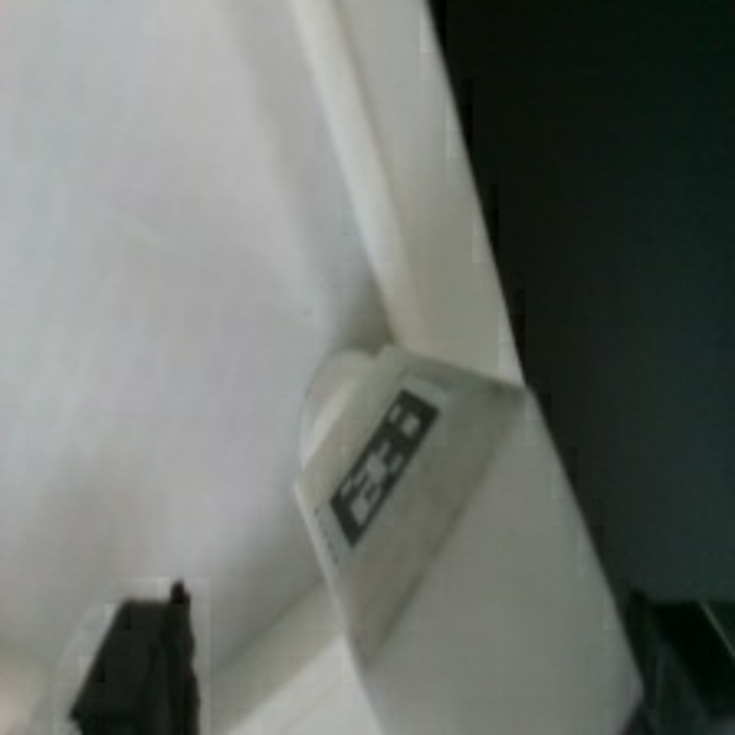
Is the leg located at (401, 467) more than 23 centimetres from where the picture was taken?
No.
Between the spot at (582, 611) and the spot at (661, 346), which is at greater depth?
The spot at (661, 346).
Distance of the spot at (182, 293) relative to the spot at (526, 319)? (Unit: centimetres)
10.9 centimetres.
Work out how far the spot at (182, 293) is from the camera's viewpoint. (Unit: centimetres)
15.0 centimetres.
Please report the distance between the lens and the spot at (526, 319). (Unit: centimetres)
17.2 centimetres.
